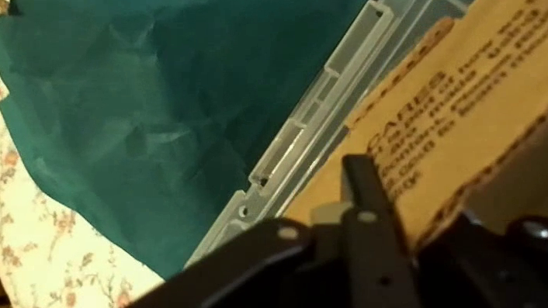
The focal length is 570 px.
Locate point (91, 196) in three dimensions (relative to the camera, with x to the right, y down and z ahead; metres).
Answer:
(-0.108, 0.025, 0.339)

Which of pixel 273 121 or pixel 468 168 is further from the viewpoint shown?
pixel 273 121

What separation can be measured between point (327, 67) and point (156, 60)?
8.6 cm

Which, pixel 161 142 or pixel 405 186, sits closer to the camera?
pixel 405 186

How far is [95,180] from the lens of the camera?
32.9 cm

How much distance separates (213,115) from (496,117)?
0.21 m

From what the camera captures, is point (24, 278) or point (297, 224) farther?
point (24, 278)

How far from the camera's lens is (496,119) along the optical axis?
0.12 metres

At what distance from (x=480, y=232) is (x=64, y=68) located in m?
0.23

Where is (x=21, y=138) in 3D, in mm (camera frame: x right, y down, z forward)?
(-153, -10, 344)

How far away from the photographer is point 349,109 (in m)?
0.29

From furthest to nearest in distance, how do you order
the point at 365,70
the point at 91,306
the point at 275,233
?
1. the point at 91,306
2. the point at 365,70
3. the point at 275,233

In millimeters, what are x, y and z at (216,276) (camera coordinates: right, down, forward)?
(-11, 22, 105)

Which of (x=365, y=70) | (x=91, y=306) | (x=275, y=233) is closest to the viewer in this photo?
(x=275, y=233)

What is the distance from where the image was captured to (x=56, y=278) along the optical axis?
2.563 ft

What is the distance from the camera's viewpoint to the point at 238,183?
333mm

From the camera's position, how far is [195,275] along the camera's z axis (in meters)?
0.11

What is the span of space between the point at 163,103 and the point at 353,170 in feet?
0.54

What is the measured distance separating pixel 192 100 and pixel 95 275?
0.50m

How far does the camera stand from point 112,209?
13.43 inches

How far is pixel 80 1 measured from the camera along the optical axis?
0.26 m

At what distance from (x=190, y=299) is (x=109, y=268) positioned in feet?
2.15

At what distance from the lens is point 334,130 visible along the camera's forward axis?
11.66 inches
